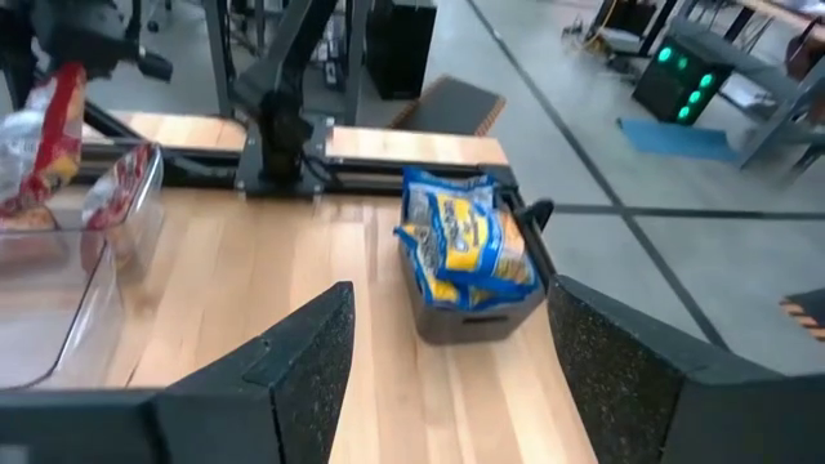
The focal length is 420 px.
Measured at the fingertips, my distance to the packet near (480, 255) is thirty-one centimetres.
